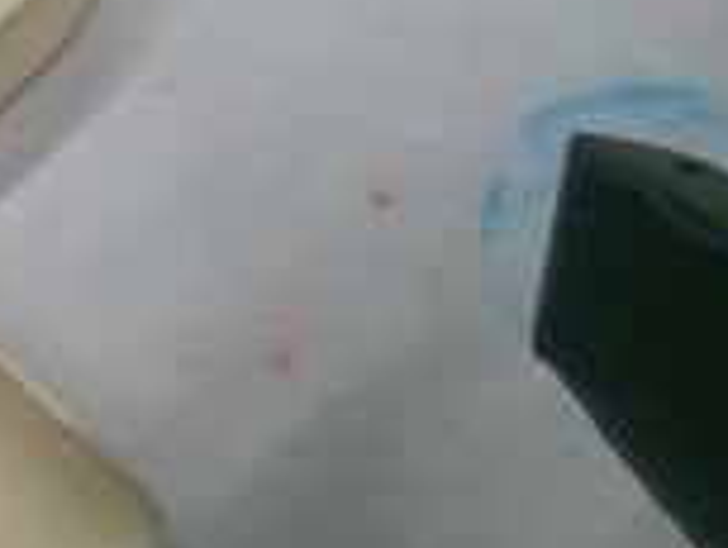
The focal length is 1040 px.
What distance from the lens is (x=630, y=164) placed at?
0.10 m

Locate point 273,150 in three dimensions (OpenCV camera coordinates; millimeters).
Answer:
(-14, -19, 162)

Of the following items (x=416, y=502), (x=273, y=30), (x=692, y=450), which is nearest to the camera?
(x=692, y=450)

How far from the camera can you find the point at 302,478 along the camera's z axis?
13.7 centimetres

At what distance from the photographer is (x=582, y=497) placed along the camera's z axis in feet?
0.45

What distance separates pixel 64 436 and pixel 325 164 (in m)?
0.06

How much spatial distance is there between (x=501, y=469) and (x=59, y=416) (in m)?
0.06

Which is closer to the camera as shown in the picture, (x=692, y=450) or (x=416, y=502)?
(x=692, y=450)

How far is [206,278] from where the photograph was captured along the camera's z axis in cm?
15.2

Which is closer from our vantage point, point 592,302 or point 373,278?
point 592,302

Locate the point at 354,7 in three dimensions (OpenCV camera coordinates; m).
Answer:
(-0.002, -0.044, 0.175)

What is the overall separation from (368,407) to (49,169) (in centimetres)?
6.5

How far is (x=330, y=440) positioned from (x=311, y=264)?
27 mm

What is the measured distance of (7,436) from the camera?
0.14 m

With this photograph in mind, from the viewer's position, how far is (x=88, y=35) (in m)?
0.17

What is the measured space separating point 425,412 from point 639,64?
0.06 meters

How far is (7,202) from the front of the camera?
0.522 ft

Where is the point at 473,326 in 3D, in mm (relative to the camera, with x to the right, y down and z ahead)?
(14, 7, 147)

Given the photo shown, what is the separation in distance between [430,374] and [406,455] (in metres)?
0.01

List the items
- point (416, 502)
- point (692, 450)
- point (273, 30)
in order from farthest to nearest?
point (273, 30) > point (416, 502) > point (692, 450)

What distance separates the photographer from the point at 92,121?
0.17 metres

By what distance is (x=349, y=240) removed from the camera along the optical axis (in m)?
0.15
